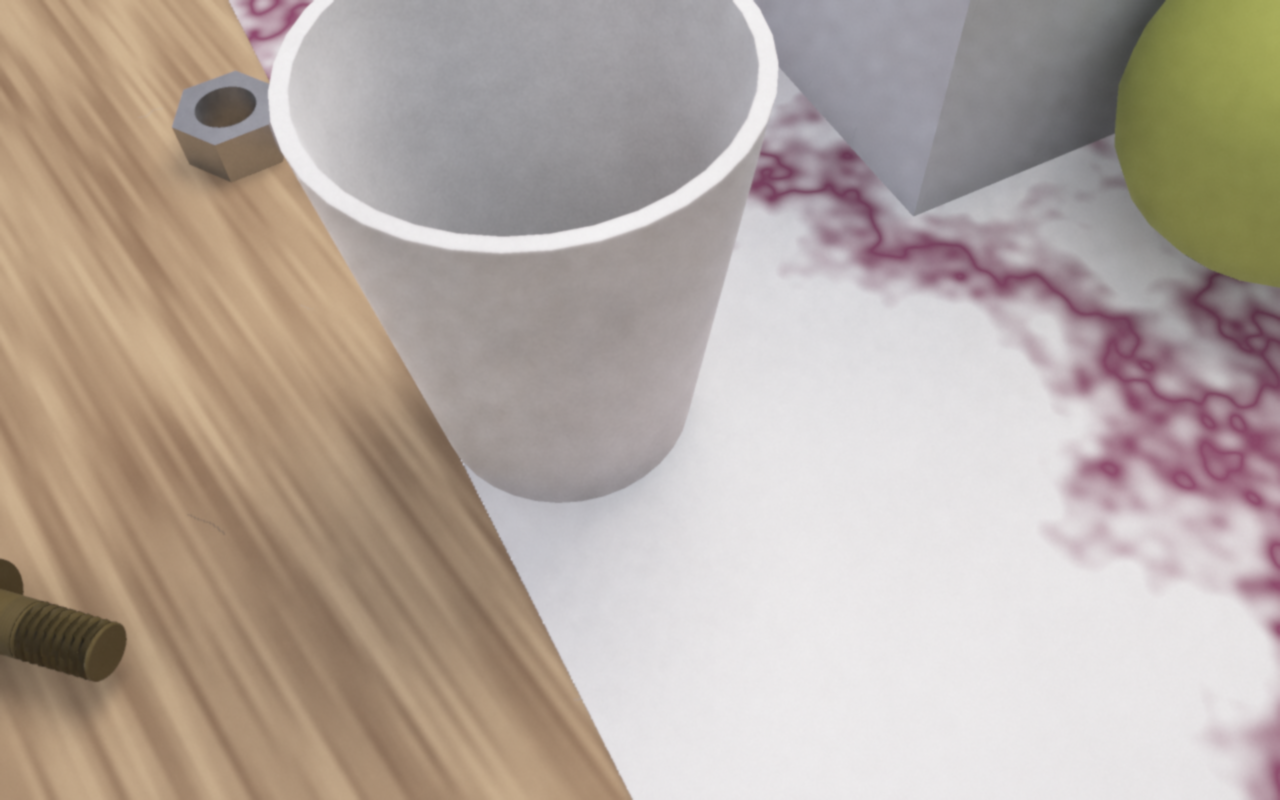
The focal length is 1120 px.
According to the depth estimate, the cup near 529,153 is 0.238 m from the camera.
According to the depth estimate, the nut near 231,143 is 0.292 m from the camera.
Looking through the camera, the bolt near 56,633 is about 0.210 m away.
